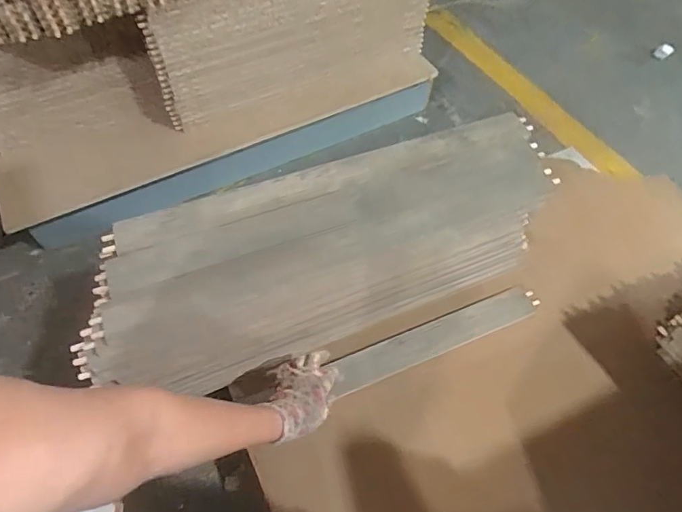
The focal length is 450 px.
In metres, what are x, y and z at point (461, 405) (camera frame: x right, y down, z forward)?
(0.197, 0.247, 0.765)

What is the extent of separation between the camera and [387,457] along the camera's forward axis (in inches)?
28.67

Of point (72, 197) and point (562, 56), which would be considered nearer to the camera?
point (72, 197)

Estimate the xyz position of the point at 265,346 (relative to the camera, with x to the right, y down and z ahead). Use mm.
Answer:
(-117, 140, 692)

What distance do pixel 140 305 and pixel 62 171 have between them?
28.55 inches

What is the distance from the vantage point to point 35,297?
991mm

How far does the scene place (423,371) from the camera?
0.783m

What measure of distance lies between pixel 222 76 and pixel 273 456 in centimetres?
78.0

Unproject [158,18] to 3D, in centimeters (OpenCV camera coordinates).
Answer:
(-35.1, -45.5, 84.5)

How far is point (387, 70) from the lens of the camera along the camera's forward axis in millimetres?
1184

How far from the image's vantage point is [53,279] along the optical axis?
3.280 ft

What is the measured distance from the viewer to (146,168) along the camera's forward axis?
112.0 centimetres

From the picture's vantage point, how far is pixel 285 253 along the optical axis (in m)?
0.614

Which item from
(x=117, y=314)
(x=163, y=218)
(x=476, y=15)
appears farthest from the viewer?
(x=476, y=15)

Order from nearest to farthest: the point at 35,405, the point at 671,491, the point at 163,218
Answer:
the point at 35,405 → the point at 163,218 → the point at 671,491

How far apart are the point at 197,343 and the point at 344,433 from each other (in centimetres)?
29.1

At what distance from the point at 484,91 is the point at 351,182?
788 mm

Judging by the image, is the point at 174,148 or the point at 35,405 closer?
the point at 35,405

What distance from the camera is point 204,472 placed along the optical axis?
80.6cm

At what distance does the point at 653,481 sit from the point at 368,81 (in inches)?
39.54

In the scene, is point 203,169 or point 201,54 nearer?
point 201,54

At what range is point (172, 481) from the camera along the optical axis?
79.9cm

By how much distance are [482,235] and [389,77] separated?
0.648m
